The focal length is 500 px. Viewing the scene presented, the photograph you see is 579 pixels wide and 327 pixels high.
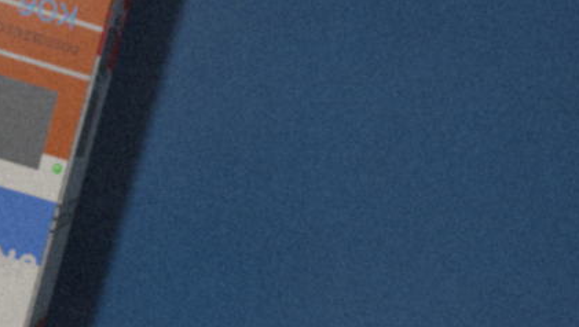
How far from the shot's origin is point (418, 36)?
0.571 ft

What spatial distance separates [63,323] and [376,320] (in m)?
0.10

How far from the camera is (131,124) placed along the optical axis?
15.3cm

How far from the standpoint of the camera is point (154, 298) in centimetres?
15.5

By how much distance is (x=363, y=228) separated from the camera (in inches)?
6.74

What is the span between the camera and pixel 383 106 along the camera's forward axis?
0.17 m

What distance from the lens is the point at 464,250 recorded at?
17.9 centimetres

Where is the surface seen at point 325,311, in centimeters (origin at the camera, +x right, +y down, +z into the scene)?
(1.1, 5.0, 16.9)

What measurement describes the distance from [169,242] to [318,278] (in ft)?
0.17

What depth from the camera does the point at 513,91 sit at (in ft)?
0.60

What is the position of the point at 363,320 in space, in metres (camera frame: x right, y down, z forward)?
(0.024, 0.053, 0.172)

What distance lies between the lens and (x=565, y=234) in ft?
0.61

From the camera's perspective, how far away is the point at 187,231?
15.8 cm

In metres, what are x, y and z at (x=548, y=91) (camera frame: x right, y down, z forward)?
(0.079, -0.022, 0.184)
